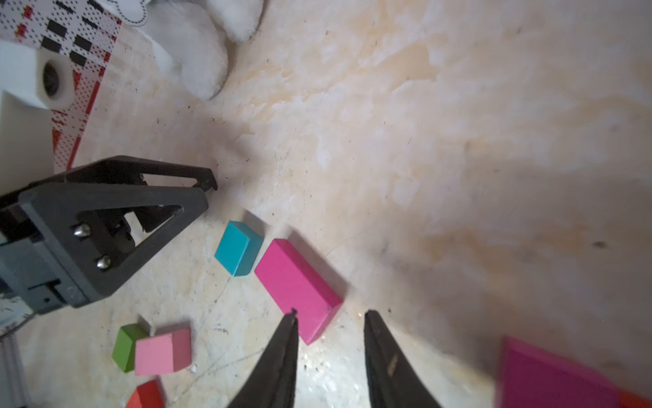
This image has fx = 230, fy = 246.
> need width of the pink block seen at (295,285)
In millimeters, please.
Close to 31 millimeters.
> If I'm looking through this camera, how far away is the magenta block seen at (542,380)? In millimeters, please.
I'd estimate 86 millimeters.
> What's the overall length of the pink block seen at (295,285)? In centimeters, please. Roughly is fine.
Looks like 6 centimeters.
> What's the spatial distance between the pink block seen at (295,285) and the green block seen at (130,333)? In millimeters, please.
The distance is about 210 millimeters.
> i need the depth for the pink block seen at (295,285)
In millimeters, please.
144 millimeters.
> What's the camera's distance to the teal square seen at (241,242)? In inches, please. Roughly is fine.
Maybe 7 inches.
